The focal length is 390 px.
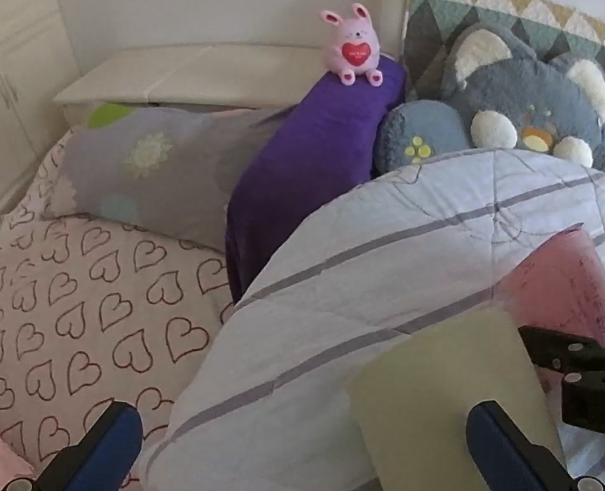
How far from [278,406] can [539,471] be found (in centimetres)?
13.6

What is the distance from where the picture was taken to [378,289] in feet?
0.736

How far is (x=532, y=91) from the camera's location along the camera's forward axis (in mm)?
645

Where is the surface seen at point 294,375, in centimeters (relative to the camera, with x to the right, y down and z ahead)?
(-0.4, 6.6, 19.0)

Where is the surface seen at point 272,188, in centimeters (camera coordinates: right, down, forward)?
(-4.2, -7.9, 54.3)

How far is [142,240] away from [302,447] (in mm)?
788

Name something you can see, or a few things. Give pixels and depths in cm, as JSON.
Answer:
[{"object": "pale green frosted plastic cup", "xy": [449, 445], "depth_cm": 10.9}]

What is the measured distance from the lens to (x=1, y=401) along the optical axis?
58.9cm

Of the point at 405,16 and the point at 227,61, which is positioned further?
the point at 227,61

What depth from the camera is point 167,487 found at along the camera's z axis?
160mm

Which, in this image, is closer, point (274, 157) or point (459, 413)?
point (459, 413)

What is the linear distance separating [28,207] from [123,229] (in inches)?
16.66

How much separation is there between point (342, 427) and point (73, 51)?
6.230ft

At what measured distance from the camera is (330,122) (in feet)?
2.044

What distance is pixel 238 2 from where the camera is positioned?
1093 mm

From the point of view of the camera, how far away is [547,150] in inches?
26.12

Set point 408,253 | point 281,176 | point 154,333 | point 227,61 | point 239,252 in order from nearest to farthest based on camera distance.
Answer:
point 408,253 < point 281,176 < point 239,252 < point 154,333 < point 227,61

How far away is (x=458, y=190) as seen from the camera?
0.930 ft
